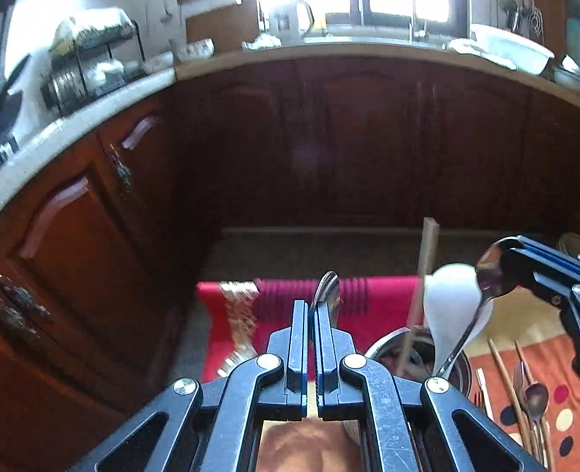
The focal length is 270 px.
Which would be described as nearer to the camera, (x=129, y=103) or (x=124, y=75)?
(x=129, y=103)

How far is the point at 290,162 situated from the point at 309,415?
0.825 meters

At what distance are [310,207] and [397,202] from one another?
34.3 centimetres

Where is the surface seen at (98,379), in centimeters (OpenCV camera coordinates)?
(-46.4, 33.0, 44.6)

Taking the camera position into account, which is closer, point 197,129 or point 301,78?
point 301,78

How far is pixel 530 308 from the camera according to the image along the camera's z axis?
241mm

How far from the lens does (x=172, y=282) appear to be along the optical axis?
83.5 cm

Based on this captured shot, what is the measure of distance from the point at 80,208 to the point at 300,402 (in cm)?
61.4

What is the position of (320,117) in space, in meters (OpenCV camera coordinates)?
(0.095, -0.382, 0.803)

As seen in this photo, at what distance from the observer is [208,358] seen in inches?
12.31

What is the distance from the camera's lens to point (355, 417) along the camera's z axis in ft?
0.212

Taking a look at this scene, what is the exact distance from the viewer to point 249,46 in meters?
0.732

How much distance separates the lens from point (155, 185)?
742mm

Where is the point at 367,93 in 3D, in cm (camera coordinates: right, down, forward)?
(23.1, -44.4, 71.9)

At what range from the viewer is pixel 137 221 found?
2.167 feet

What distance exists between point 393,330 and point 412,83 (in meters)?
0.743

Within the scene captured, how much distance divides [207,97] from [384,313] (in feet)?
2.764

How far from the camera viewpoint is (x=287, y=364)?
3.16 inches

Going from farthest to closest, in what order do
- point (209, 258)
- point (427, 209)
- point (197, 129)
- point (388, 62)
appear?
point (209, 258) > point (427, 209) > point (197, 129) > point (388, 62)

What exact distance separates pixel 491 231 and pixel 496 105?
0.584 metres

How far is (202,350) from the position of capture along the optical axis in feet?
2.663

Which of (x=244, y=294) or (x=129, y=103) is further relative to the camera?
(x=129, y=103)

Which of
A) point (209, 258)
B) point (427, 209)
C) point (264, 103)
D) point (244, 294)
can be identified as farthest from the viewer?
point (209, 258)
